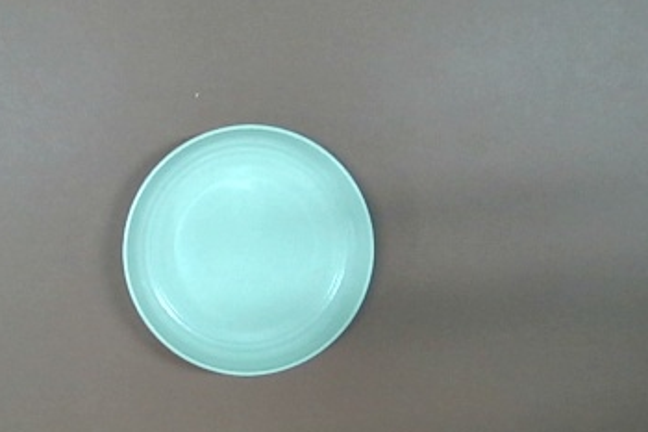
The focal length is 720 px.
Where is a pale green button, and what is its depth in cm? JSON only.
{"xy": [249, 238], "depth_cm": 52.9}
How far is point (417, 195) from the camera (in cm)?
52.5
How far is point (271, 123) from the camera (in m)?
0.516
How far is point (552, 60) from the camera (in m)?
0.507
